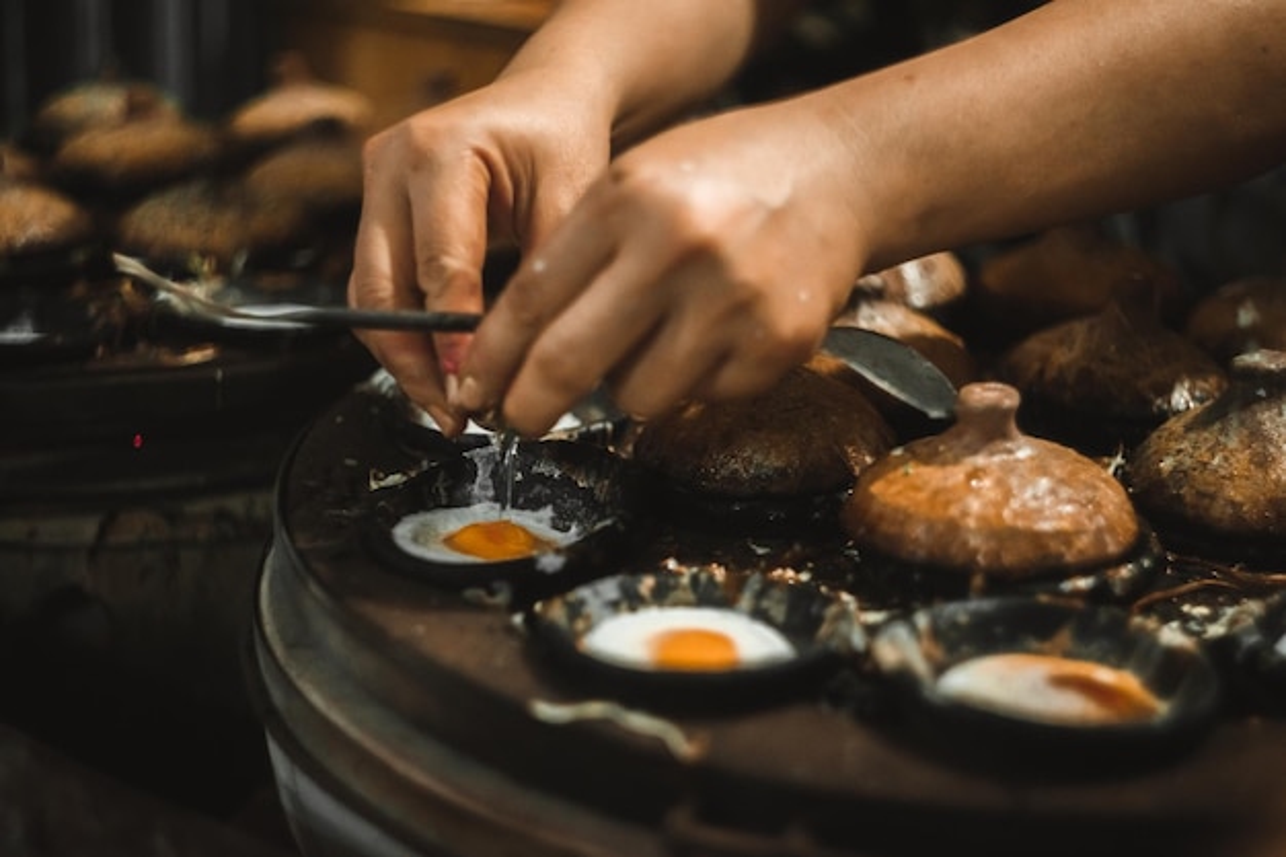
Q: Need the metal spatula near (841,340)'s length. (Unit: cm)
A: 27.2 centimeters
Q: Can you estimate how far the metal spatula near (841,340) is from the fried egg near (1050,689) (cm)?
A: 22.0 centimeters
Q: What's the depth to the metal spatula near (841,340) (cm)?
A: 75.1 centimeters
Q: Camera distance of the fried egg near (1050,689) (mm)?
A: 555 millimeters
